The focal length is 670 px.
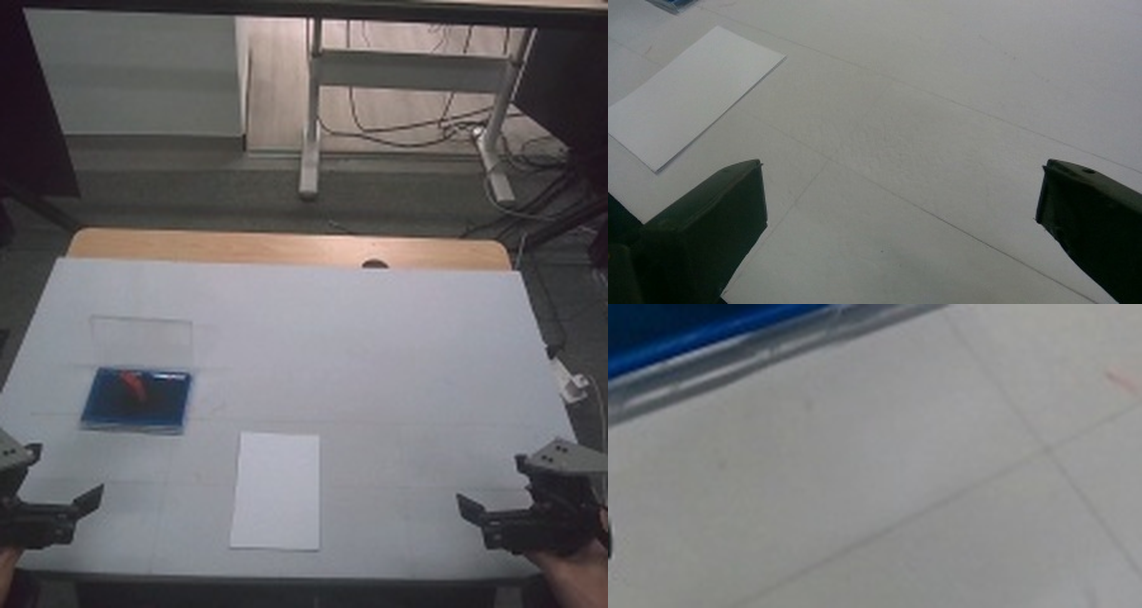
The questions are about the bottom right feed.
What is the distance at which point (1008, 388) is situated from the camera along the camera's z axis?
0.224 m

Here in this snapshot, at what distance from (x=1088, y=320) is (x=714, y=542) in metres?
0.154

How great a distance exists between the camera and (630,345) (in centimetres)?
20.3

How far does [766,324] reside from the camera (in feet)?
0.694

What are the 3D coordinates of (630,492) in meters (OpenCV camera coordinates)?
(-0.071, 0.011, 0.193)

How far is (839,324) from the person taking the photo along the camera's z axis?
0.231m

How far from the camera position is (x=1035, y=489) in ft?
0.673

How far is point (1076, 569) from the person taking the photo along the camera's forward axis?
0.631 ft

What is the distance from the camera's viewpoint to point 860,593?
7.21 inches

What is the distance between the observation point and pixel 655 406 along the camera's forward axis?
0.688ft

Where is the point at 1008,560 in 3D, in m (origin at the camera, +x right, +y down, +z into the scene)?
(0.039, 0.031, 0.192)

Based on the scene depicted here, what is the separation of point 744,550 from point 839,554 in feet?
0.088

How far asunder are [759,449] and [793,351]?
40mm

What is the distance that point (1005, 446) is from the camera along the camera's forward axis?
0.213 meters

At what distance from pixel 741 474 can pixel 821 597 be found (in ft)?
0.149

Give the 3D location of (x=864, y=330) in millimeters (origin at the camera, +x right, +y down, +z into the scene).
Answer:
(-4, -43, 232)

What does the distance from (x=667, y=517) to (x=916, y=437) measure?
0.079m
